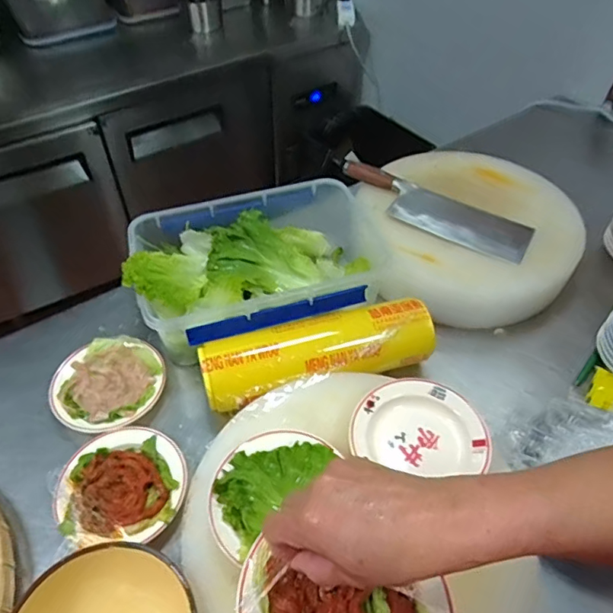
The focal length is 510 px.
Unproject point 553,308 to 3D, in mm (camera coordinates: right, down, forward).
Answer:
(421, 4, 879)

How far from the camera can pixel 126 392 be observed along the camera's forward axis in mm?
708

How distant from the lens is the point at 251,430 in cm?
62.9

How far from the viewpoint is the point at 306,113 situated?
74.63 inches

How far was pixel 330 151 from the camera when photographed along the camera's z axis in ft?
6.310

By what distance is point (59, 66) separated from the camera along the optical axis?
4.907 feet

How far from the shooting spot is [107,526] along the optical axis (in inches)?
22.99

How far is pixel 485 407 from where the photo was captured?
2.409 feet

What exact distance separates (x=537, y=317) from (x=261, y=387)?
19.41 inches

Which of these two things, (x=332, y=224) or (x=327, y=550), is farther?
(x=332, y=224)

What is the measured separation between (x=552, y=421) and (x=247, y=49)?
161.2 cm

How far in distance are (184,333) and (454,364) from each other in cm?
41.1

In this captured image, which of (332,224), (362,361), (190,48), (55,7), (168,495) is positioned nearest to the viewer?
(168,495)

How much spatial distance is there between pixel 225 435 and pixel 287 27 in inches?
62.05

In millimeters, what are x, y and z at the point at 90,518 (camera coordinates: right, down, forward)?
(-252, 246, 587)

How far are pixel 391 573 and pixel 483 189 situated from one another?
861 mm

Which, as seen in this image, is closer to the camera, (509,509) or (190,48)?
(509,509)

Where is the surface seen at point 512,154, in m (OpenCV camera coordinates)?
(0.631, -0.465, 1.589)

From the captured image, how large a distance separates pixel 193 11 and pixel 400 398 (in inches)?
53.73

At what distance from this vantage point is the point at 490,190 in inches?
39.62

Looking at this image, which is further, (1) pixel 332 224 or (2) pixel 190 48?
(2) pixel 190 48

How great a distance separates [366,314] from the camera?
0.731 m

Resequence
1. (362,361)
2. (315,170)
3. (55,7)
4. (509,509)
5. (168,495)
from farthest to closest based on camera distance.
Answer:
(315,170)
(55,7)
(362,361)
(168,495)
(509,509)
